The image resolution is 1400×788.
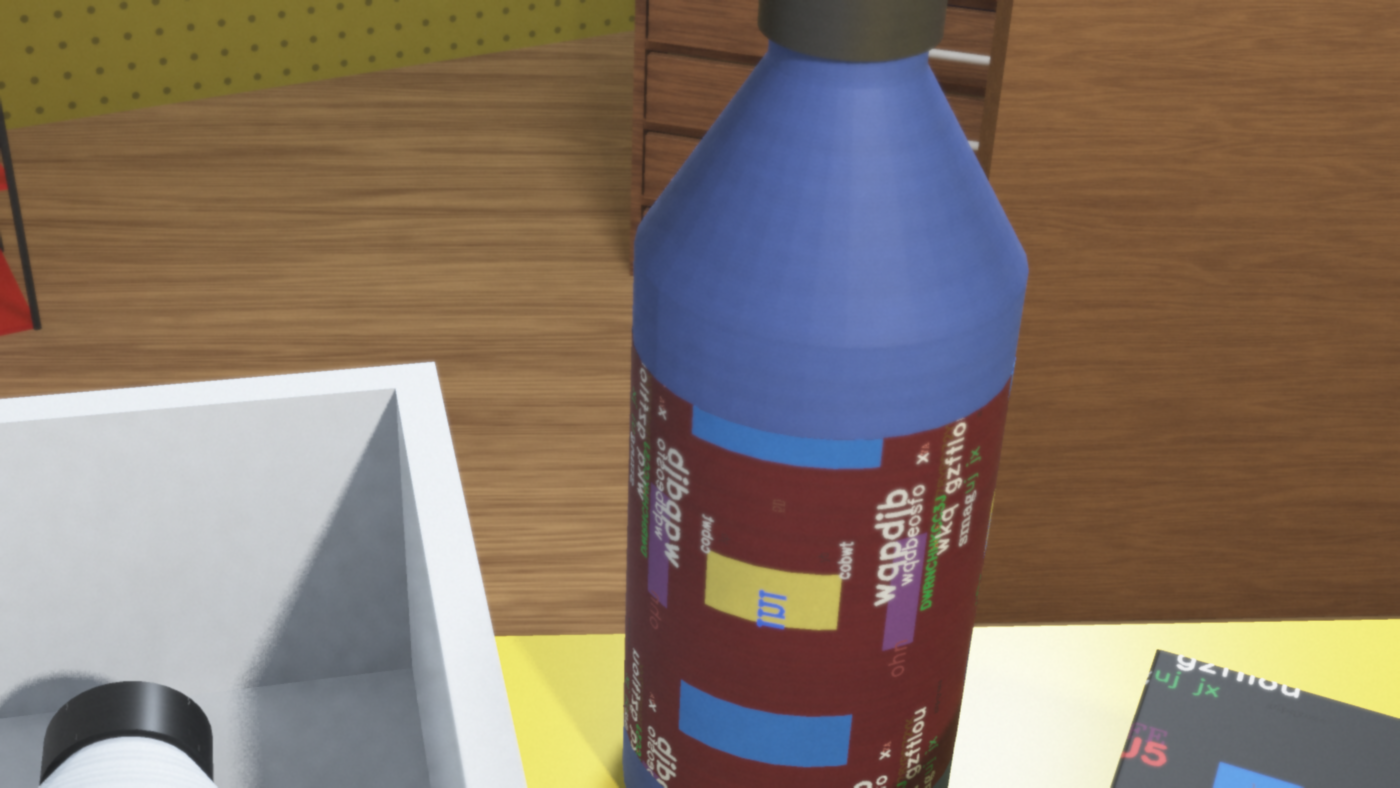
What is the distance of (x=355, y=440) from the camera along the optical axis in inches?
13.95

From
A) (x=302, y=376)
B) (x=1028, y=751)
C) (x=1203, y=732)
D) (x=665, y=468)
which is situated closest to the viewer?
(x=1203, y=732)

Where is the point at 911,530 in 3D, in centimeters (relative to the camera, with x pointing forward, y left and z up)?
(30.1, -3.6, -2.3)

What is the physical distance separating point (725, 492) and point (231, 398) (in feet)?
0.350

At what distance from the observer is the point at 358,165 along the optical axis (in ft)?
8.586

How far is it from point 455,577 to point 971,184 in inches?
4.25

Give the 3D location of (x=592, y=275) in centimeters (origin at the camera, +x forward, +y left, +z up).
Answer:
(235.5, 14.3, 15.7)

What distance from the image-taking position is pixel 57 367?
2106 millimetres

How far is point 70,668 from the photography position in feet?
1.204

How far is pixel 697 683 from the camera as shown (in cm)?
32.3

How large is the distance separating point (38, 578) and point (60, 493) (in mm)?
21

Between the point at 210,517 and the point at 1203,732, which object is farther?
the point at 210,517

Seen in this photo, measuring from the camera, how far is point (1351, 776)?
279 millimetres

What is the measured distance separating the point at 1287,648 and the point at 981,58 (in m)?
1.690

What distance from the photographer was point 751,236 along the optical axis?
0.925 ft

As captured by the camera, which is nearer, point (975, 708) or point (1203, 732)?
point (1203, 732)

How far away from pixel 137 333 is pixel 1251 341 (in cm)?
132.1

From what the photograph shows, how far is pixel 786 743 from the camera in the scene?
0.323 m

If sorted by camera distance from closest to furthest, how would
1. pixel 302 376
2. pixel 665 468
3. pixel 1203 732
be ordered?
1. pixel 1203 732
2. pixel 665 468
3. pixel 302 376

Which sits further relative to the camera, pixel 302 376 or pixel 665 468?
pixel 302 376

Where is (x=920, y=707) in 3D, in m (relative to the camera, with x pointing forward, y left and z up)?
(0.328, -0.041, -0.058)

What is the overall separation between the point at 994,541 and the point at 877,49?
1.471 meters

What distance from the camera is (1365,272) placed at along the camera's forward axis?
1.580 m
